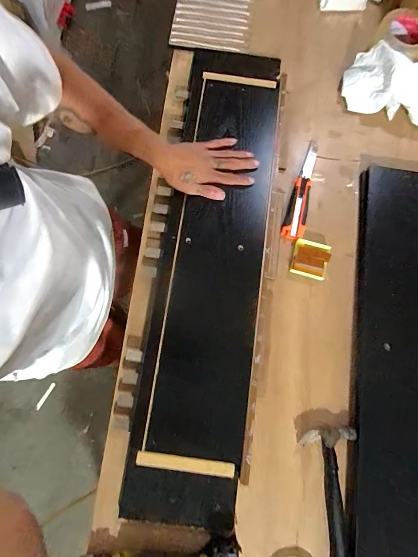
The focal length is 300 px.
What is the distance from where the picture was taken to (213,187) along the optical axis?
53.6 centimetres

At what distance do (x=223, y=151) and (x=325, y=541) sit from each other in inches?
26.54

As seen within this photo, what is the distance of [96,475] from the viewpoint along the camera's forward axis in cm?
129.7

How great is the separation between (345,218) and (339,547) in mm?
553

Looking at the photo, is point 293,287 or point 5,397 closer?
point 293,287

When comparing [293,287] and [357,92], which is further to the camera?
[357,92]

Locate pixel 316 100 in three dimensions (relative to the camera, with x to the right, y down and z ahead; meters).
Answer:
(0.237, -0.393, 0.659)

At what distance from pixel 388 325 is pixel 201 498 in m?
0.437

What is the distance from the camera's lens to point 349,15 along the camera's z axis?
27.55 inches

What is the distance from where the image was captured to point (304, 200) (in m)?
0.589

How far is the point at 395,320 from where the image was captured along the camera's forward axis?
0.551m

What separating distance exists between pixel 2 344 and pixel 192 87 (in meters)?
0.590

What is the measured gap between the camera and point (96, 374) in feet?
4.701

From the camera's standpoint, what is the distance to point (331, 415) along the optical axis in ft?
1.656

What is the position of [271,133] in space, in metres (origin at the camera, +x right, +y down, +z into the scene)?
(0.127, -0.294, 0.605)

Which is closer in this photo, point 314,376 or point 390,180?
point 314,376

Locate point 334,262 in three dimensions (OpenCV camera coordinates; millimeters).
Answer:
(237, -30, 565)

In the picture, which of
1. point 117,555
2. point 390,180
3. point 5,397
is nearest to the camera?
point 117,555

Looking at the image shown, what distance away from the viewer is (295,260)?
557 mm

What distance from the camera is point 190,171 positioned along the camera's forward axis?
0.519 metres

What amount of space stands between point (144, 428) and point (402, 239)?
583mm

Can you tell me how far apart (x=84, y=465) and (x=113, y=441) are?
1.055 meters

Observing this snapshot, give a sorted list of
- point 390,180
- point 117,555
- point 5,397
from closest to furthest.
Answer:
point 117,555
point 390,180
point 5,397
